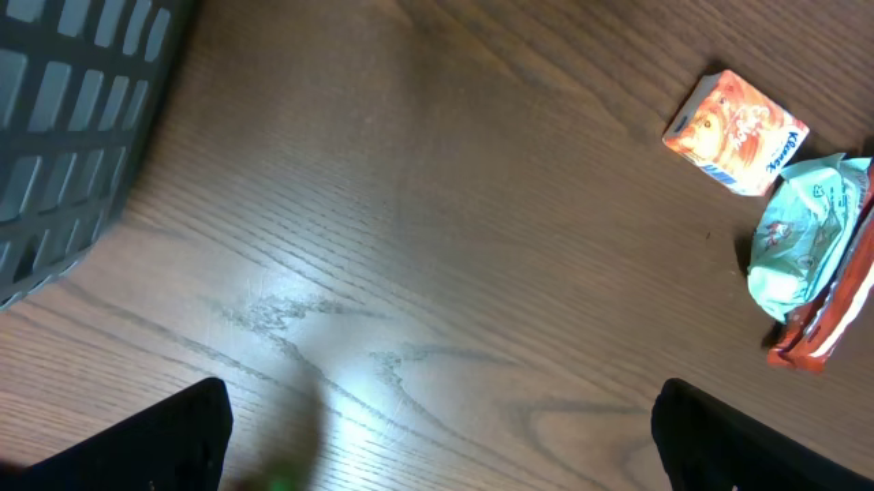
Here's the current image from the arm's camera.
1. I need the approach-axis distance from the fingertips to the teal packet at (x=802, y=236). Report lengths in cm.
20.6 centimetres
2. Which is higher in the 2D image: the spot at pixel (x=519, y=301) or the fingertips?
the spot at pixel (x=519, y=301)
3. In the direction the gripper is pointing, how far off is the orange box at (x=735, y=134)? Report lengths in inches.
8.5 inches
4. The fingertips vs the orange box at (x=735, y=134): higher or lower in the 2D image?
lower
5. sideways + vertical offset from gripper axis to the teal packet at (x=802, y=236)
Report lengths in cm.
25.1 centimetres right / 5.6 centimetres down
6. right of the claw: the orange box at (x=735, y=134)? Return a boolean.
true
